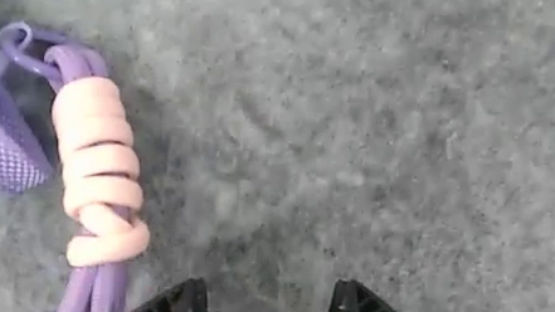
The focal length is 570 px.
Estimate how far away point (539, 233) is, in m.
0.140
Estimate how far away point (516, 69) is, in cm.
14.5
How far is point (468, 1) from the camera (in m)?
0.147
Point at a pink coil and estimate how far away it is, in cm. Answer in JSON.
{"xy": [102, 175], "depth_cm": 11.9}
